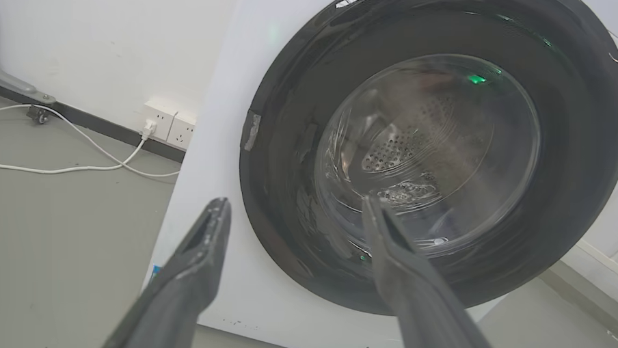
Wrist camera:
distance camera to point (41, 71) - 39.8 inches
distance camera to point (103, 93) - 41.7 inches
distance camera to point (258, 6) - 14.6 inches
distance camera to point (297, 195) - 18.6 inches
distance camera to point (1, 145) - 34.1 inches
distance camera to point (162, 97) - 42.1 inches
